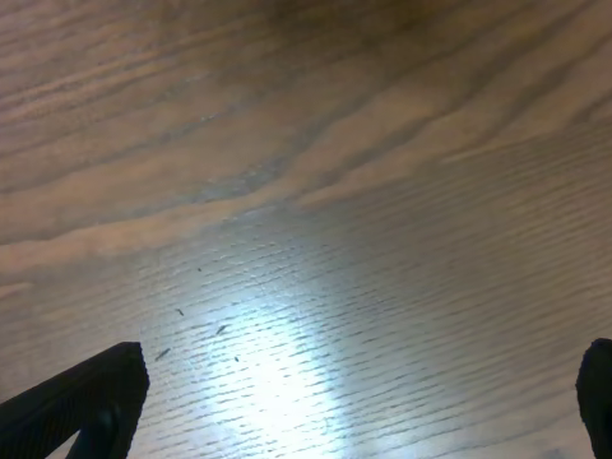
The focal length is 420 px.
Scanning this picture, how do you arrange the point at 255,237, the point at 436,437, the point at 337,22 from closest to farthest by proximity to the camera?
1. the point at 337,22
2. the point at 255,237
3. the point at 436,437

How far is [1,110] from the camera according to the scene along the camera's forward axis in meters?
0.201

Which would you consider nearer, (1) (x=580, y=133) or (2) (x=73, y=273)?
(1) (x=580, y=133)

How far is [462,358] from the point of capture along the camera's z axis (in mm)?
220

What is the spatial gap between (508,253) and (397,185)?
2.71 inches

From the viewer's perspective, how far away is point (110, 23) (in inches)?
7.52

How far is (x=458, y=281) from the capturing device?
210 millimetres

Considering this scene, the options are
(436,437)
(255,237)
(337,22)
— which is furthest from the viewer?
(436,437)

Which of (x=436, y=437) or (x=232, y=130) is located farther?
(x=436, y=437)

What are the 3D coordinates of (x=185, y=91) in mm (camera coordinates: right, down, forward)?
(-55, -64, 196)

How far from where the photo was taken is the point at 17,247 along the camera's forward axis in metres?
0.215

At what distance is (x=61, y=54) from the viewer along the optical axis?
0.639 feet

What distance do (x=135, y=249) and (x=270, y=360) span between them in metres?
0.090

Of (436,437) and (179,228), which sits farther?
(436,437)

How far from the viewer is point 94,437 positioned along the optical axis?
84mm

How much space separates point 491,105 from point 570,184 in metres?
0.058

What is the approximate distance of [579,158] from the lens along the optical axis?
0.638 feet

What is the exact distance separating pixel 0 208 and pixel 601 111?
11.66 inches

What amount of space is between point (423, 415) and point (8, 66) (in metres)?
0.270

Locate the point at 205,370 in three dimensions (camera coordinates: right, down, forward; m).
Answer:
(-0.053, 0.075, 0.226)

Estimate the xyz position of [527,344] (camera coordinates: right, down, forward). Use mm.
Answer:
(121, 63, 216)

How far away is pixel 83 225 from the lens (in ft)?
0.694
